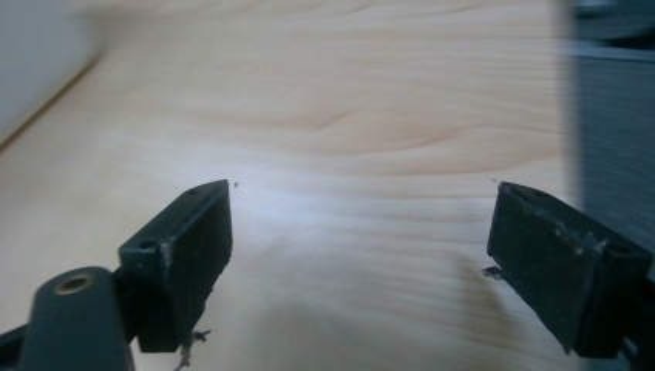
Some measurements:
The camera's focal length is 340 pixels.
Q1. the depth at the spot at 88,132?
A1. 18.7 centimetres

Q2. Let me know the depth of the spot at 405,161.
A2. 14.3 centimetres

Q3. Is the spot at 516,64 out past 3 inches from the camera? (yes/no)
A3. yes

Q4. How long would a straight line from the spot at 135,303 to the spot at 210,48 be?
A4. 19.3 centimetres

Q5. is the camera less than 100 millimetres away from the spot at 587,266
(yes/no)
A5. yes

